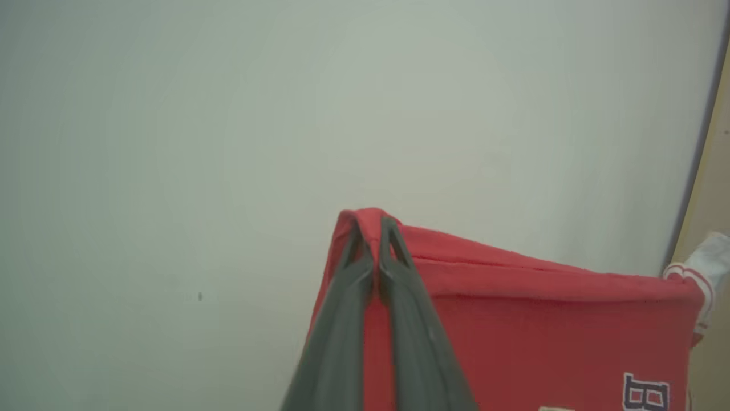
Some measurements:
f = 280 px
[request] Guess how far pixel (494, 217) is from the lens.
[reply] 19.7 in
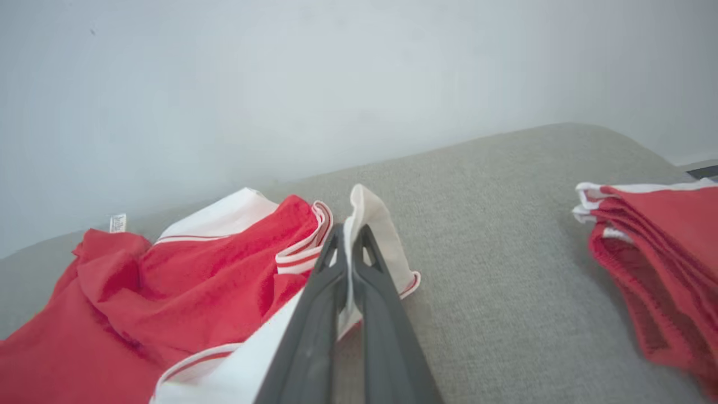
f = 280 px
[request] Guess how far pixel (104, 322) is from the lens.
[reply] 9.6 in
